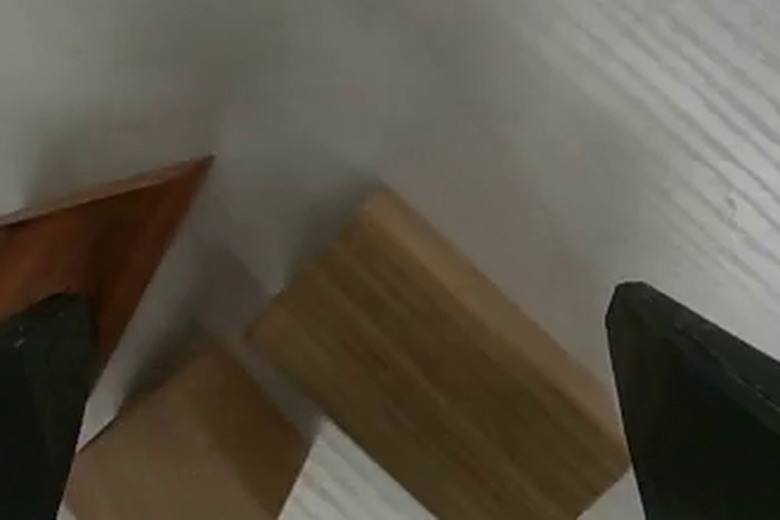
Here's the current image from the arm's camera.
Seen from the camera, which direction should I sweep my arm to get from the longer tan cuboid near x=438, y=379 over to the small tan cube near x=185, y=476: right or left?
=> Left
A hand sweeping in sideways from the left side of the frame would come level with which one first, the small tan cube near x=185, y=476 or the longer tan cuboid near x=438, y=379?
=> The small tan cube
